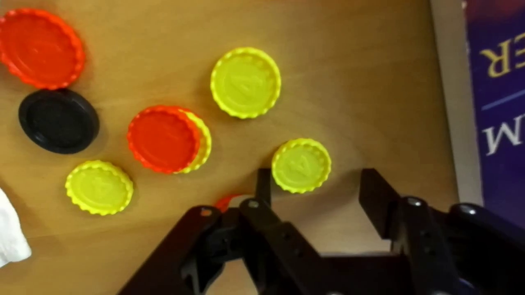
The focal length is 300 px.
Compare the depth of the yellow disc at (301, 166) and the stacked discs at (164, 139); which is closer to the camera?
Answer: the stacked discs
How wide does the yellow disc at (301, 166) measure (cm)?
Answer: 3 cm
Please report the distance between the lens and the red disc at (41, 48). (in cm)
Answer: 12 cm
